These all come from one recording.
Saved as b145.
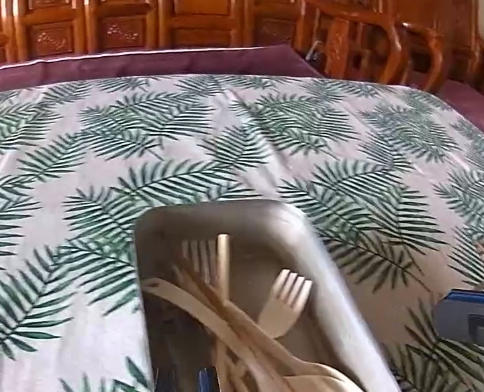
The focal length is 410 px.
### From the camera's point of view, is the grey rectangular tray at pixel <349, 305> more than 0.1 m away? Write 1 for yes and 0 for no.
1

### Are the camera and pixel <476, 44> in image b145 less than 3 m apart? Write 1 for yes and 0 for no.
1

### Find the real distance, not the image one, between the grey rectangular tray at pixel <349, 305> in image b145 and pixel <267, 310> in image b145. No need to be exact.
roughly 0.06 m

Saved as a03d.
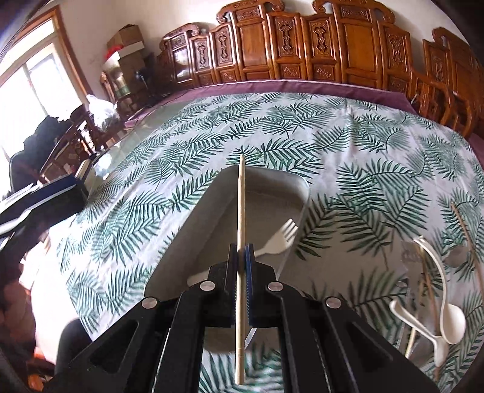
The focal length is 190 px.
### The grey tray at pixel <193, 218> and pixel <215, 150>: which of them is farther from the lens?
pixel <215, 150>

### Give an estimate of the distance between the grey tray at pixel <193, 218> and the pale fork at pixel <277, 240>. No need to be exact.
roughly 0.10 m

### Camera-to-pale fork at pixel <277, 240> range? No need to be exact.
roughly 0.22 m

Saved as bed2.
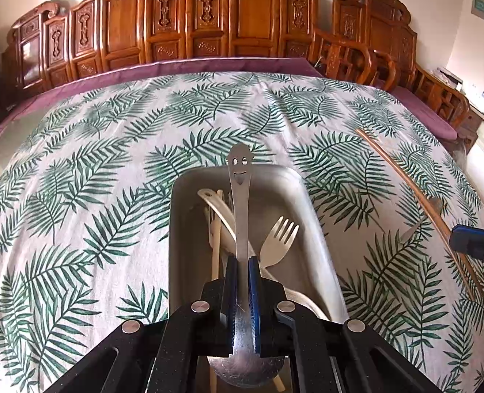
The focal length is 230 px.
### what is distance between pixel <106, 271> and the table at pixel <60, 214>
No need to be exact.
roughly 0.12 m

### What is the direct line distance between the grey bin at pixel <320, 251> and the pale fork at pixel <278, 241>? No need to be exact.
roughly 0.05 m

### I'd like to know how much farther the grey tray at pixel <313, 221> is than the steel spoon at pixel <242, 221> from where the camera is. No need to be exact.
roughly 0.05 m

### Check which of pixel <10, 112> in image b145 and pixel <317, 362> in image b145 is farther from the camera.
pixel <10, 112> in image b145

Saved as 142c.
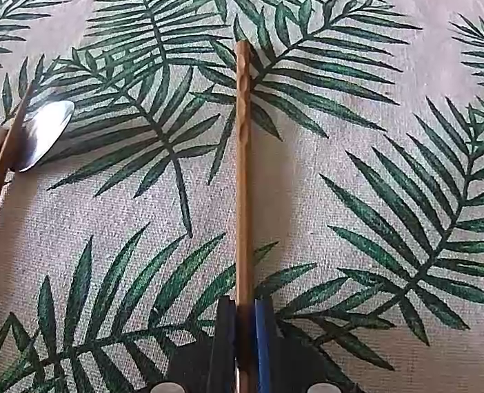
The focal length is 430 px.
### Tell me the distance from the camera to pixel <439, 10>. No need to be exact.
roughly 0.22 m

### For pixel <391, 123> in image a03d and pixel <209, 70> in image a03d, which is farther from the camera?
pixel <209, 70> in image a03d

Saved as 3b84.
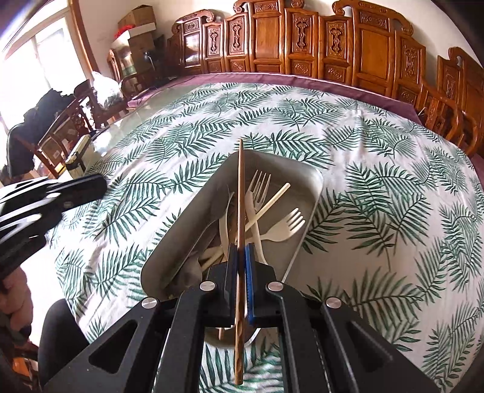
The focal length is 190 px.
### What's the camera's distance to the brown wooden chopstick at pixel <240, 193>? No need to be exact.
roughly 0.15 m

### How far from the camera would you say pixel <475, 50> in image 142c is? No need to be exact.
roughly 0.20 m

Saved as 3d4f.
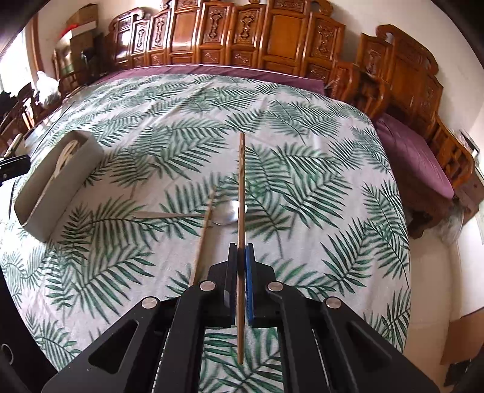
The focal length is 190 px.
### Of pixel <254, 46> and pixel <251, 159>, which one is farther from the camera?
pixel <254, 46>

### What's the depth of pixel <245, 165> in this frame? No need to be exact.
roughly 0.27 m

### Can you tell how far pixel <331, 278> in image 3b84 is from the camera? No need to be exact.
roughly 0.18 m

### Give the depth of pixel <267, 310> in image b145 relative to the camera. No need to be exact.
roughly 0.27 m

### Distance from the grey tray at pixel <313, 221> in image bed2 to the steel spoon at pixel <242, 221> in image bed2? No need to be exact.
roughly 0.08 m

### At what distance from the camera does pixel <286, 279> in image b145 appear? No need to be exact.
roughly 0.28 m

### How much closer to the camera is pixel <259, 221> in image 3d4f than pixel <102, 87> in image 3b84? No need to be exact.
0.91 m

